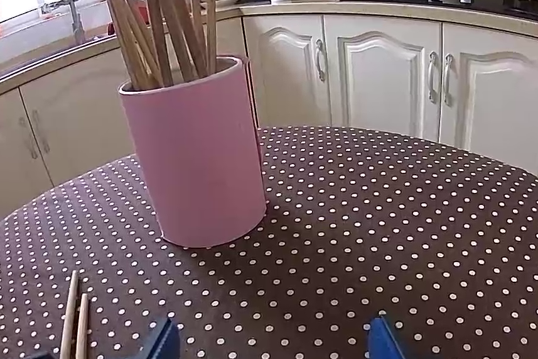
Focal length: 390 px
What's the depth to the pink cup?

Maybe 21.3cm.

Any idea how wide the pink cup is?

I'd say 7.7cm.

